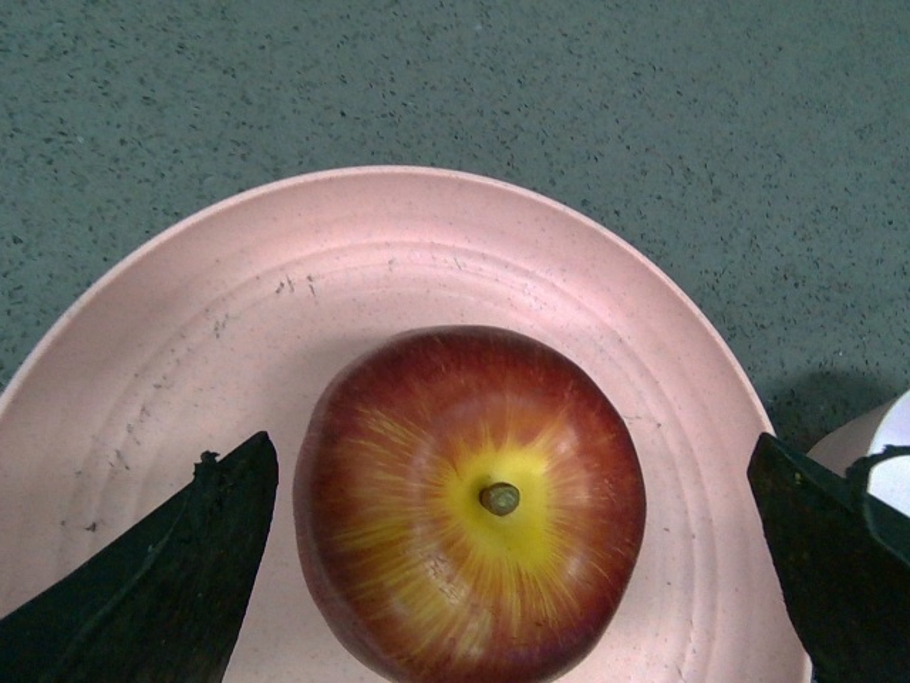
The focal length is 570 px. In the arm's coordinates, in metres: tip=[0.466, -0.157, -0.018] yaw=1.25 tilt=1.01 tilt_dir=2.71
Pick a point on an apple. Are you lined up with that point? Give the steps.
Apple: at (469, 487)
Where the gripper would land if it went straight down: (506, 458)
Gap right in the image ~ -0.007 m
Gap up in the image ~ -0.005 m
Image right, in the arm's axes = (cos(yaw), sin(yaw)) = (cos(1.25), sin(1.25)) = (0.315, 0.949)
Image up, in the arm's axes = (-sin(yaw), cos(yaw)) = (-0.949, 0.315)
Move = gap right * image right + gap up * image up = -0.007 * (0.315, 0.949) + (-0.005) * (-0.949, 0.315) = (0.003, -0.008) m
New position = tip + move = (0.466, -0.157) + (0.003, -0.008) = (0.469, -0.165) m
Distance to move = sqrt(0.003**2 + (-0.008)**2) = 0.009 m
Lined up (within 0.02 m)? 0.009 < 0.02, so yes
